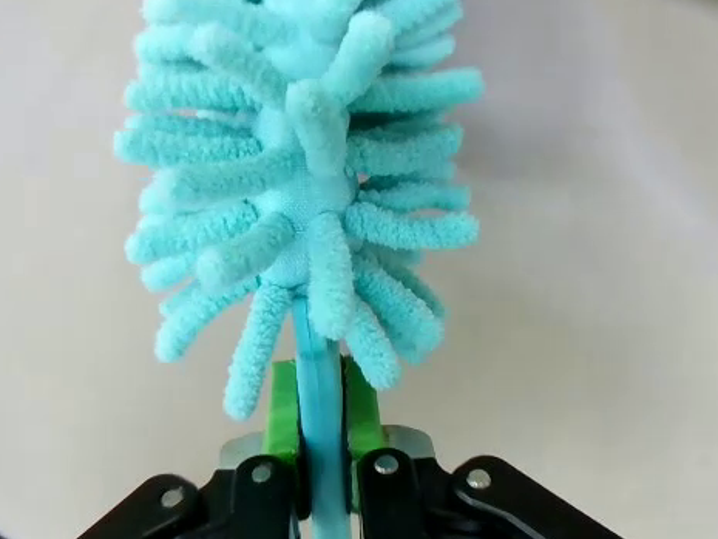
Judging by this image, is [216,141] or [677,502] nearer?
[216,141]

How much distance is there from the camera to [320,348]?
11.7cm

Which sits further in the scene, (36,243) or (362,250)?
(36,243)

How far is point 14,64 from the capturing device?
261mm

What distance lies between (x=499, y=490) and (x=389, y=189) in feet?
0.209

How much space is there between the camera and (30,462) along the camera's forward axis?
0.296 meters

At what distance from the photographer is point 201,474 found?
0.261 m

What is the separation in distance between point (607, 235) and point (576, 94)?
54mm

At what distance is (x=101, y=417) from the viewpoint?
0.896 ft

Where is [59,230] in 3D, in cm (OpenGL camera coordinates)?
(-15.7, 2.0, -26.4)

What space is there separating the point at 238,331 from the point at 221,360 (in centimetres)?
1.8

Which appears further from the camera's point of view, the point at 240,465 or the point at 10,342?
the point at 10,342

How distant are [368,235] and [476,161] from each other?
114 mm

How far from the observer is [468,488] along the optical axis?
0.330 feet

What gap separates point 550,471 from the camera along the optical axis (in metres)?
0.217

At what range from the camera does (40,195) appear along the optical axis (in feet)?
0.870

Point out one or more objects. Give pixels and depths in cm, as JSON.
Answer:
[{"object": "fluffy teal duster", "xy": [298, 144], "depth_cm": 9.8}]

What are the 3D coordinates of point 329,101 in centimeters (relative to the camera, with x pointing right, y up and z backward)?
(-0.5, 2.9, -9.3)
